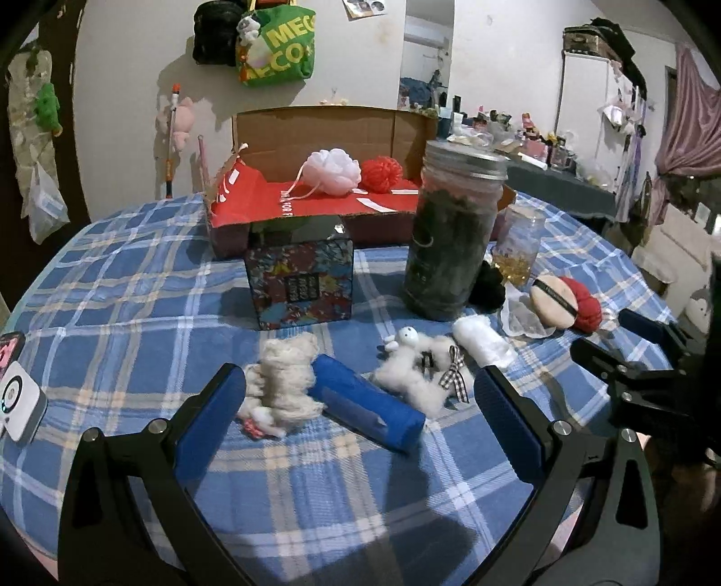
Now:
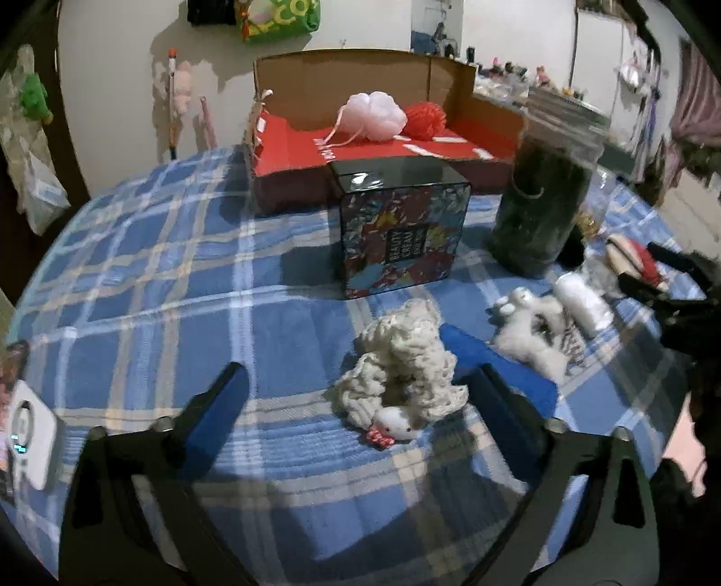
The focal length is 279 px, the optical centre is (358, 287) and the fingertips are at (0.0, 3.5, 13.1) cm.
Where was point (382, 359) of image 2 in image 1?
[262, 370]
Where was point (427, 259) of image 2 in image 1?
[324, 301]
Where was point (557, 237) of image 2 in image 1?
[459, 282]
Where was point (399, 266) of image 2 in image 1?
[300, 306]
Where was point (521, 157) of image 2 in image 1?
[417, 210]
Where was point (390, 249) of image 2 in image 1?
[290, 292]
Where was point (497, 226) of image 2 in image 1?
[405, 273]
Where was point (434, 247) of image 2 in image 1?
[329, 292]
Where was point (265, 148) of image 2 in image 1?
[225, 202]
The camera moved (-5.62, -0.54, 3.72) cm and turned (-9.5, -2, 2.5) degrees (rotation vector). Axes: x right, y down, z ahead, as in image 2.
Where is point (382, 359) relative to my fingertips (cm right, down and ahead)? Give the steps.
In image 1: (262, 370)
Lens distortion: too large to triangulate
Depth by eye: about 10.8 cm
Right of the camera = (x - centre x) * depth / focal length = (382 - 358) * 10.8 / 279 = 0.9 cm
Down from the camera = (y - centre y) * depth / focal length = (359 - 287) * 10.8 / 279 = 2.8 cm
From the fingertips = (right, down, depth) - fingertips = (0.9, 2.8, 10.8) - (0.0, 3.5, 13.1) = (0.9, -0.7, -2.3) cm
Between the fingers? maybe
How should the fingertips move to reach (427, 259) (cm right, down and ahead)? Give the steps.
In image 1: (324, 301)
Lens distortion: small
Without the rotation = (324, 301) rotated by (9.5, 2, -2.5) degrees = (333, 256)
Shift in x = 333 - 427 = -94 px
Pixels from centre = 333 - 358 = -25 px
Depth = (focal length * move right - pixels from centre * move ahead) / shift = (279 * (-5.62) - (-25) * 3.72) / (-94) = (-1567.98 - (-93)) / (-94) = -1474.98 / (-94) = 15.7 cm
Right of the camera = (x - centre x) * depth / focal length = (427 - 358) * 15.7 / 279 = 3.9 cm
Down from the camera = (y - centre y) * depth / focal length = (259 - 287) * 15.7 / 279 = -1.6 cm
From the fingertips = (right, down, depth) - fingertips = (3.9, -1.6, 15.7) - (0.0, 3.5, 13.1) = (3.9, -5.1, 2.6) cm
Between the fingers? no
